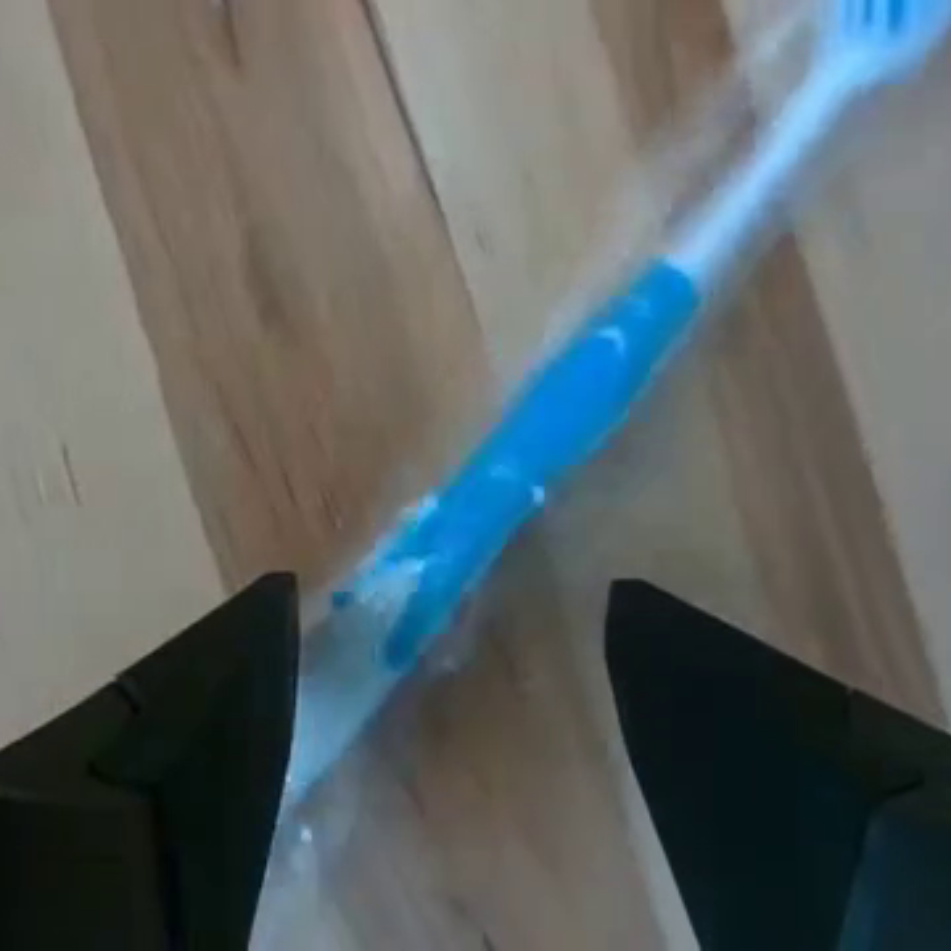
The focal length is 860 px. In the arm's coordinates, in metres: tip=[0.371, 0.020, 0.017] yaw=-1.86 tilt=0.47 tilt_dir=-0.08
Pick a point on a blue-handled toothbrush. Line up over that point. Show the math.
Blue-handled toothbrush: pixel (431, 558)
Going straight down, the gripper lands at: (460, 629)
Error right in the picture: about -0.003 m
Error up in the picture: about 0.010 m
Picture right, in the arm's axes = (cos(yaw), sin(yaw)) = (cos(-1.86), sin(-1.86)) = (-0.285, -0.958)
Picture up, in the arm's axes = (-sin(yaw), cos(yaw)) = (0.958, -0.285)
Move = error right * picture right + error up * picture up = -0.003 * (-0.285, -0.958) + 0.010 * (0.958, -0.285) = (0.010, 0.000) m
Goal = tip + move = (0.371, 0.020) + (0.010, 0.000) = (0.381, 0.020) m
Distance to move = sqrt(0.010^2 + 0.000^2) = 0.010 m
Lined up already (within 0.02 m)? 0.010 < 0.02, so yes
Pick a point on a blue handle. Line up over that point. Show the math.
Blue handle: pixel (566, 413)
Going straight down, the gripper lands at: (460, 629)
Error right in the picture: about 0.015 m
Error up in the picture: about 0.028 m
Picture right, in the arm's axes = (cos(yaw), sin(yaw)) = (cos(-1.86), sin(-1.86)) = (-0.285, -0.958)
Picture up, in the arm's axes = (-sin(yaw), cos(yaw)) = (0.958, -0.285)
Move = error right * picture right + error up * picture up = 0.015 * (-0.285, -0.958) + 0.028 * (0.958, -0.285) = (0.023, -0.022) m
Goal = tip + move = (0.371, 0.020) + (0.023, -0.022) = (0.394, -0.002) m
Distance to move = sqrt(0.023^2 + (-0.022)^2) = 0.032 m
Lined up already (within 0.02 m)? 0.032 >= 0.02, so no
